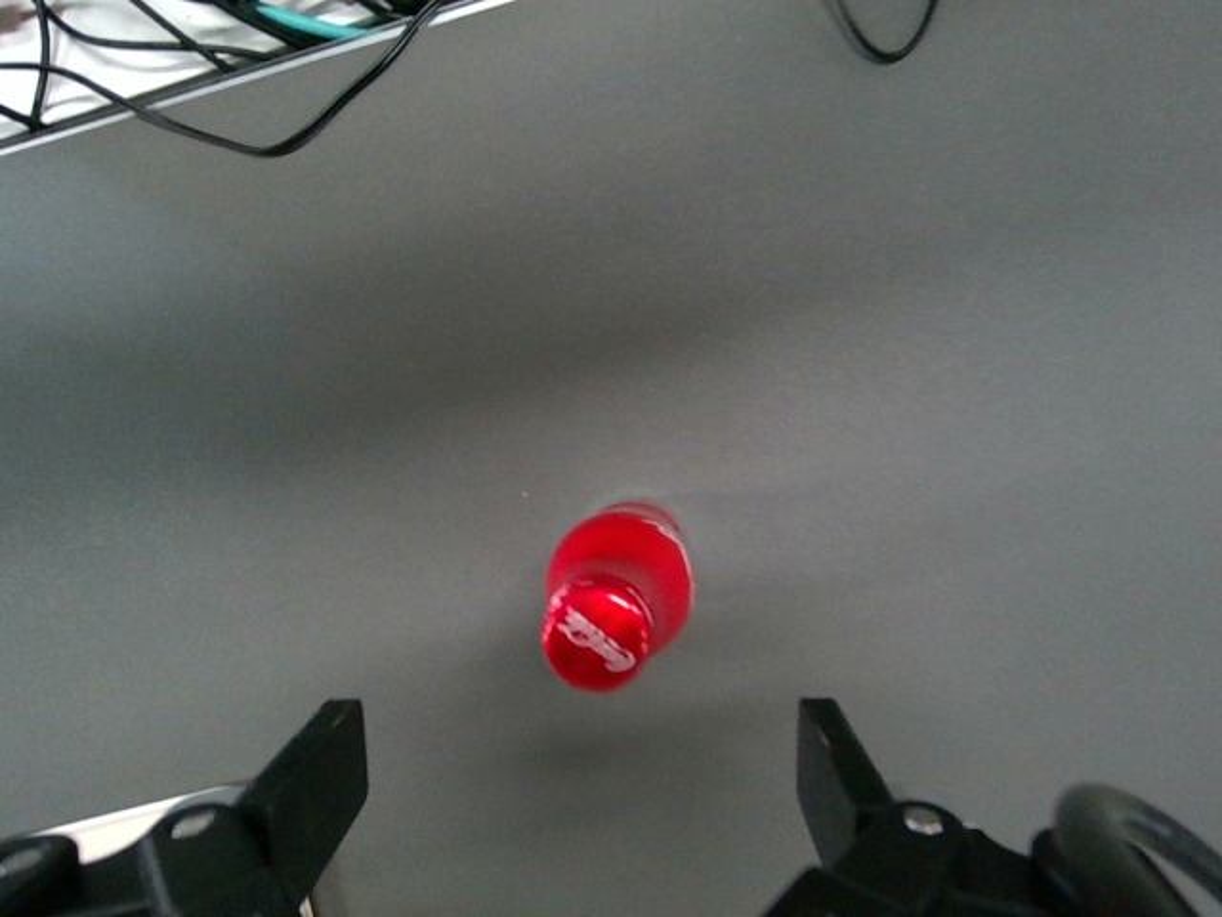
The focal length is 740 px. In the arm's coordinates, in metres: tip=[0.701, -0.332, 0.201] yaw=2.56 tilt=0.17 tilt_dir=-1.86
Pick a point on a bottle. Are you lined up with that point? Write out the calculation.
Bottle: pixel (617, 587)
Spot straight below the gripper: (585, 680)
Offset right in the image ≈ 0.007 m
Offset up in the image ≈ 0.022 m
Image right, in the arm's axes = (cos(yaw), sin(yaw)) = (cos(2.56), sin(2.56)) = (-0.836, 0.549)
Image up, in the arm's axes = (-sin(yaw), cos(yaw)) = (-0.549, -0.836)
Move = offset right · image right + offset up · image up = 0.007 · (-0.836, 0.549) + 0.022 · (-0.549, -0.836) = (-0.018, -0.015) m
Goal = tip + move = (0.701, -0.332) + (-0.018, -0.015) = (0.683, -0.347) m
Length of the move = √((-0.018)² + (-0.015)²) = 0.023 m
Lined up (within 0.02 m)? 0.023 ≥ 0.02, so no
